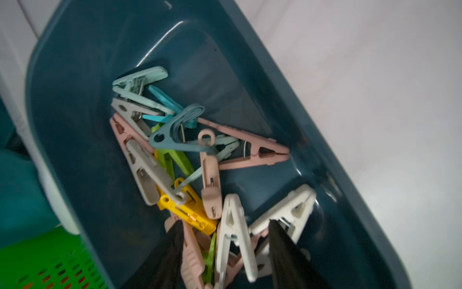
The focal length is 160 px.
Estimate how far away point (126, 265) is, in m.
0.123
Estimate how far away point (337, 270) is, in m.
0.108
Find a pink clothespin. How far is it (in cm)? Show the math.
Position in the image: (124, 131)
Edges: (120, 147), (136, 131)
Size in the image = sqrt((136 - 120)^2 + (147 - 131)^2) = 23 px
Real size ≈ 2.3 cm
Distance = focal length * real size / size in the image = 160 * 2.3 / 23 = 16.0 cm
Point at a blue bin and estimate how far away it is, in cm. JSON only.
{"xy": [105, 39], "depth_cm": 12.5}
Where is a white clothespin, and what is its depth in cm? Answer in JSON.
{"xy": [292, 210], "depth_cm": 12.5}
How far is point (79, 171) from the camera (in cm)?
13.1
